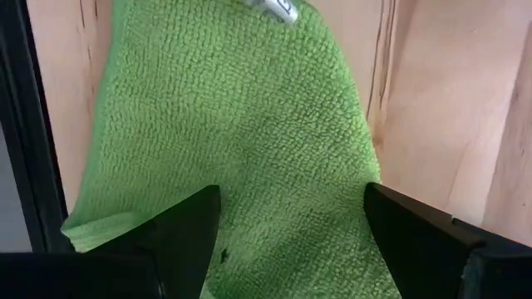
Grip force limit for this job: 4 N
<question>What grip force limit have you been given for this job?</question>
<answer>My grip force limit for this job is 4 N.</answer>
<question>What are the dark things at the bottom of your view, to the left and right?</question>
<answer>They appear to be the fingers of your own gripper.</answer>
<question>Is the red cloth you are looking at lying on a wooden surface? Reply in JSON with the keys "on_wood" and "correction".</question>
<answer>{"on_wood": true, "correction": "The cloth is green, not red."}</answer>
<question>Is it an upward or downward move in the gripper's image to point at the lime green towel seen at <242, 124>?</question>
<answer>Up</answer>
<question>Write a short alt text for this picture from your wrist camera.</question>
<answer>A green terry cloth lies on a light wooden surface, with dark gripper fingers at the bottom of the view.</answer>
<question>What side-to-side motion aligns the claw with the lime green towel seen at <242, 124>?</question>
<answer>2.1 cm to the left</answer>
